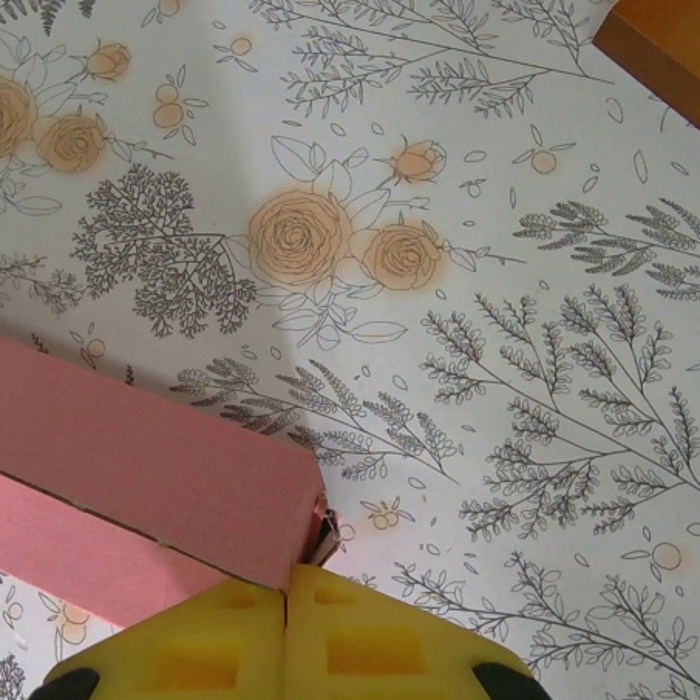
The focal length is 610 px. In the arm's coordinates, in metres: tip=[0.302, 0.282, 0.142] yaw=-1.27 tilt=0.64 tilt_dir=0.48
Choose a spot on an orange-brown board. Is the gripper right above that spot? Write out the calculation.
Orange-brown board: at (696, 53)
Spot straight below the gripper: (327, 535)
Offset right in the picture ≈ 0.136 m
Offset up in the picture ≈ 0.166 m
Picture right, in the arm's axes = (cos(yaw), sin(yaw)) = (cos(-1.27), sin(-1.27)) = (0.296, -0.955)
Picture up, in the arm's axes = (-sin(yaw), cos(yaw)) = (0.955, 0.296)
Move = offset right × picture right + offset up × picture up = 0.136 × (0.296, -0.955) + 0.166 × (0.955, 0.296) = (0.199, -0.081) m
Goal = tip + move = (0.302, 0.282) + (0.199, -0.081) = (0.501, 0.201) m
Length of the move = √(0.199² + (-0.081)²) = 0.215 m
Lined up (within 0.02 m)? 0.215 ≥ 0.02, so no
